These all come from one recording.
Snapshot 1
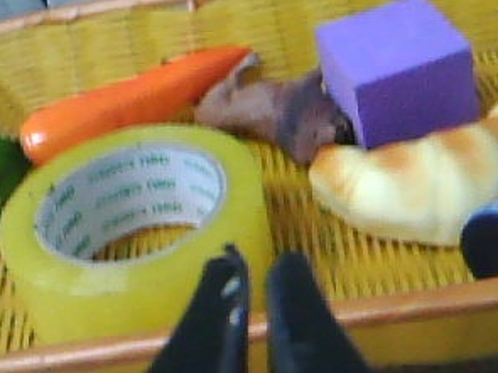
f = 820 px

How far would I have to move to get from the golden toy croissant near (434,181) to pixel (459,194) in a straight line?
1.1 centimeters
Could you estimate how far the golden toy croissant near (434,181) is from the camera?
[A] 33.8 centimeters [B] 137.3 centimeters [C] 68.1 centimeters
A
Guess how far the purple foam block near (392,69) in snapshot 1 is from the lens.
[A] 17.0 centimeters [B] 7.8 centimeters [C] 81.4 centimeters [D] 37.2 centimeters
D
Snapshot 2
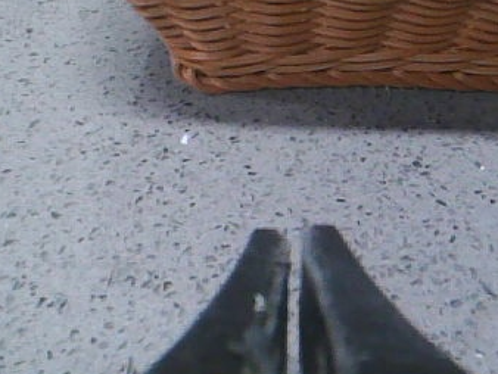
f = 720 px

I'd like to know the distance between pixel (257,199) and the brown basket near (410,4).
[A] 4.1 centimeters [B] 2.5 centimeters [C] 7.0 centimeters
C
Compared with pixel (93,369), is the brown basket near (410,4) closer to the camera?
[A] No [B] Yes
A
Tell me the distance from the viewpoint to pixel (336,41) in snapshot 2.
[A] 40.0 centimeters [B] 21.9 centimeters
B
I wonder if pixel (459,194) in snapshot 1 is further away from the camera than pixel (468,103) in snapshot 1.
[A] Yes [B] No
B
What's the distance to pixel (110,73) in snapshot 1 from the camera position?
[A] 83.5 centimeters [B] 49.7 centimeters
B
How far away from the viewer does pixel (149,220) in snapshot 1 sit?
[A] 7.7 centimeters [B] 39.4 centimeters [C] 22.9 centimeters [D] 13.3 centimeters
B
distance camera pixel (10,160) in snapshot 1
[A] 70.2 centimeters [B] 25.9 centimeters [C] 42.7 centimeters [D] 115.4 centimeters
C
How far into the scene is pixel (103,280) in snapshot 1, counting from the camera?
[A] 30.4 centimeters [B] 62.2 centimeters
A
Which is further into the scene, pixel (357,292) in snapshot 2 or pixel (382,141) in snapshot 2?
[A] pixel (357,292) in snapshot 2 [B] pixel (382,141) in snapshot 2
B
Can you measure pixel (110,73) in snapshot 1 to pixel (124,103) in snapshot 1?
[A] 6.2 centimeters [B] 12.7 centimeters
A
